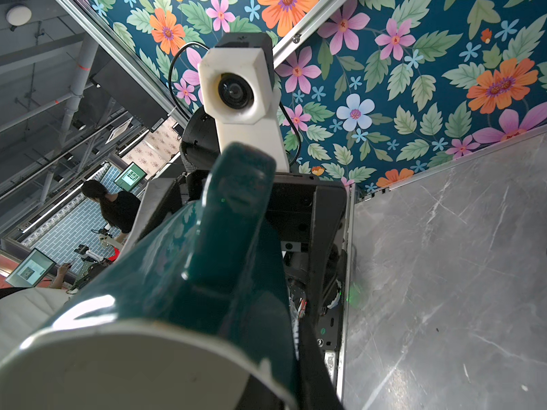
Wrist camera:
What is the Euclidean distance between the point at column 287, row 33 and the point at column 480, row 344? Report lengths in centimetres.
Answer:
58.7 centimetres
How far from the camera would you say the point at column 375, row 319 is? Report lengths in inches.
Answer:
15.5 inches
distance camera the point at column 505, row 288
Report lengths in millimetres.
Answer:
295 millimetres
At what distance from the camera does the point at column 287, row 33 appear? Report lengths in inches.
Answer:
18.5 inches
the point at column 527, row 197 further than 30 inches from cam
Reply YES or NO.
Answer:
NO
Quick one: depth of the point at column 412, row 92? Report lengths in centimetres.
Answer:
47.1 centimetres
